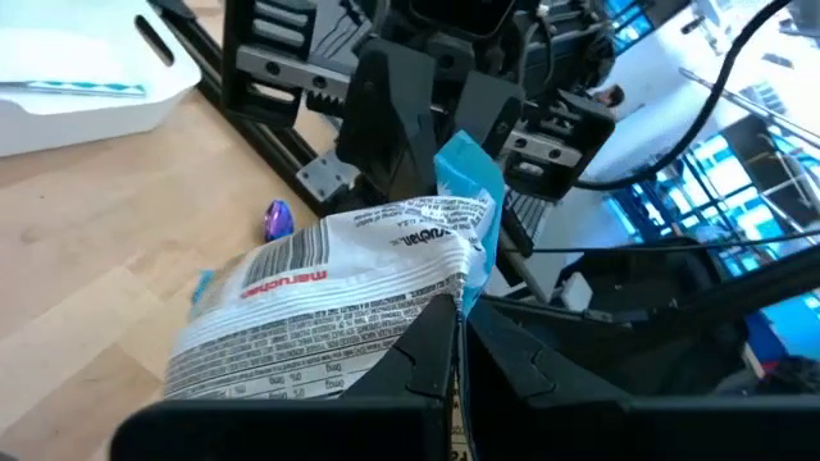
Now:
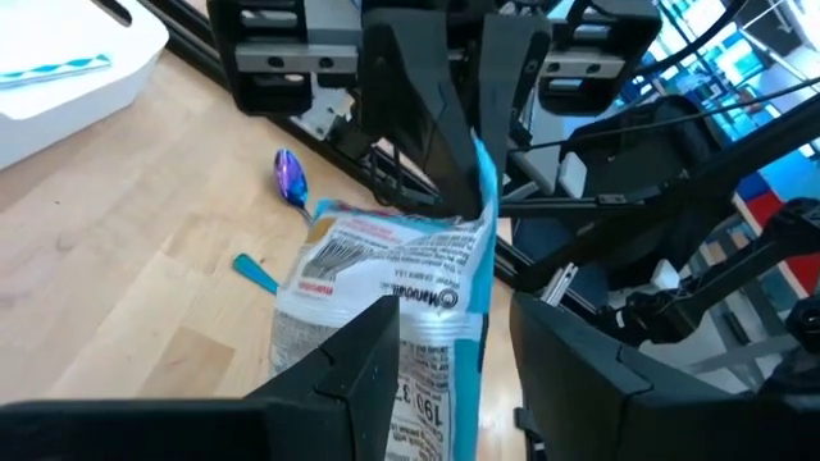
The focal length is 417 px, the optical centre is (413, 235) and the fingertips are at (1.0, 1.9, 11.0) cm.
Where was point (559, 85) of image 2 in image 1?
[526, 168]
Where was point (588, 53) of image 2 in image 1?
[553, 140]
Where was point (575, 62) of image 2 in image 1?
[540, 143]
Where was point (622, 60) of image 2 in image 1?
[579, 154]
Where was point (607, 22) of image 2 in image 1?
[572, 120]
